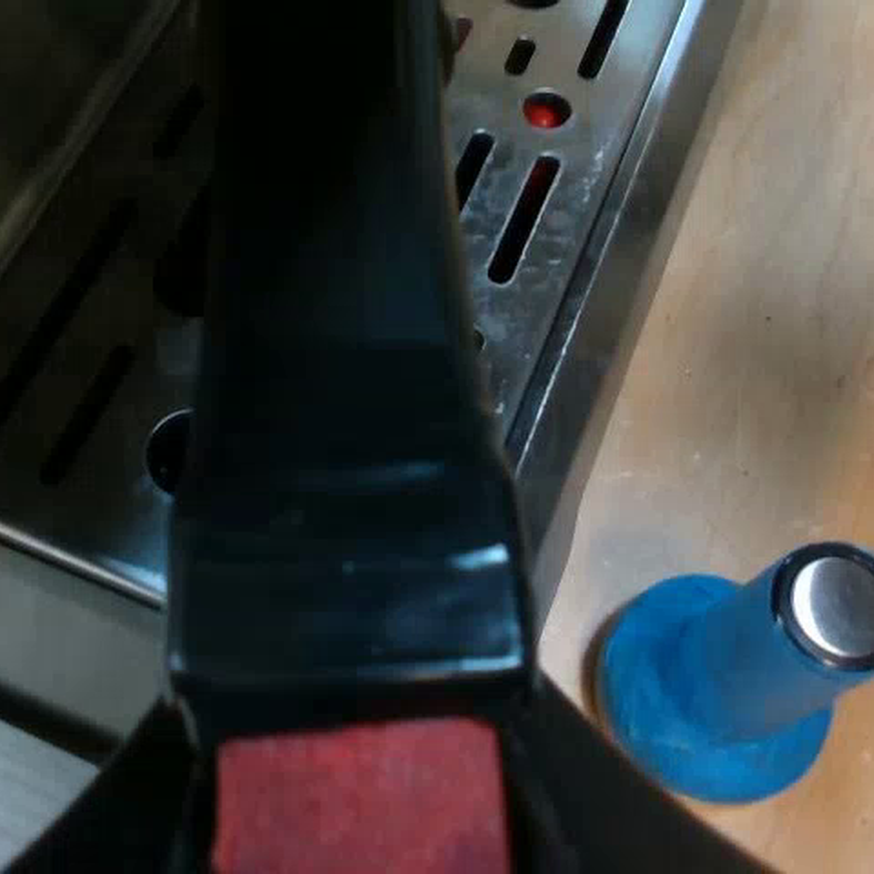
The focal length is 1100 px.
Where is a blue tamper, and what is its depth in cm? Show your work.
Pixel: (721, 672)
Endpoints: (725, 579), (776, 791)
Size in the image = sqrt((776 - 725)^2 + (791 - 579)^2) = 218 px
True size ≈ 4.7 cm
Distance = focal length * true size / size in the image = 1100 * 4.7 / 218 = 23.7 cm
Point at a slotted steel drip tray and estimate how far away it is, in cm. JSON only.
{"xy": [26, 445], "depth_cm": 21.3}
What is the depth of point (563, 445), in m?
0.223
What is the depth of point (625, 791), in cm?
7.4
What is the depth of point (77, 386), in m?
0.219
